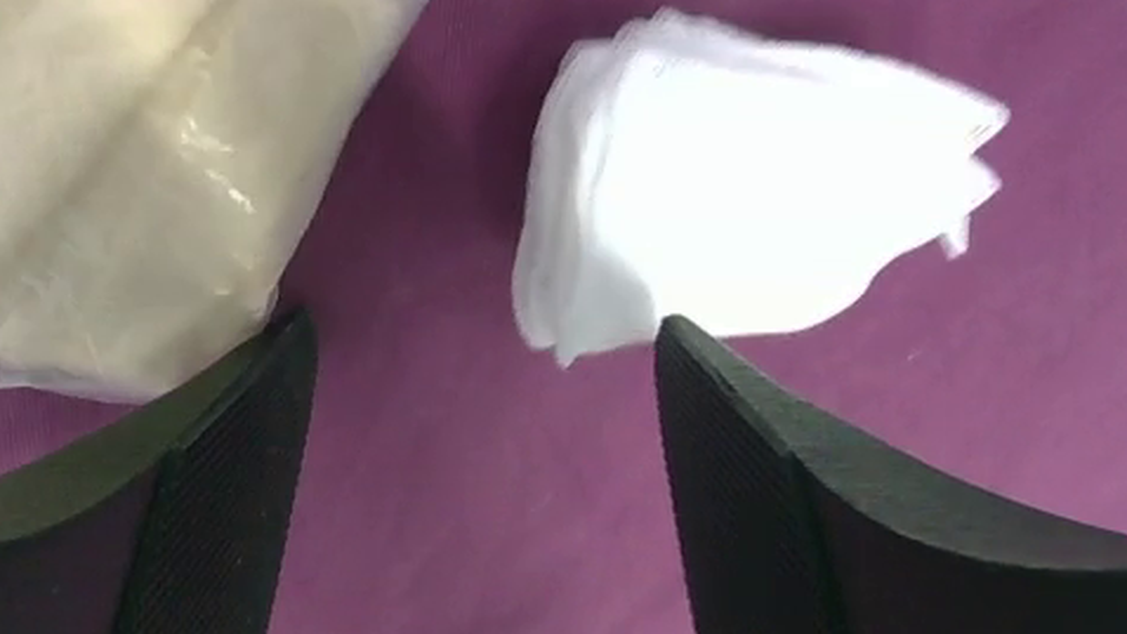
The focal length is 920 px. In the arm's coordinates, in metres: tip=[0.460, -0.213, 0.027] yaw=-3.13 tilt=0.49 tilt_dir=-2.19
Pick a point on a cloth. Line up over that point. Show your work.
Cloth: at (727, 177)
Going straight down, the gripper lands at: (468, 305)
Gap right in the picture ~ 0.036 m
Gap up in the picture ~ 0.026 m
Picture right, in the arm's axes = (cos(yaw), sin(yaw)) = (cos(-3.13), sin(-3.13)) = (-1.000, -0.012)
Picture up, in the arm's axes = (-sin(yaw), cos(yaw)) = (0.012, -1.000)
Move = gap right * picture right + gap up * picture up = 0.036 * (-1.000, -0.012) + 0.026 * (0.012, -1.000) = (-0.036, -0.026) m
Target = tip + move = (0.460, -0.213) + (-0.036, -0.026) = (0.424, -0.239) m
Distance to move = sqrt((-0.036)**2 + (-0.026)**2) = 0.044 m
Lined up before moving (within 0.02 m)? 0.044 >= 0.02, so no
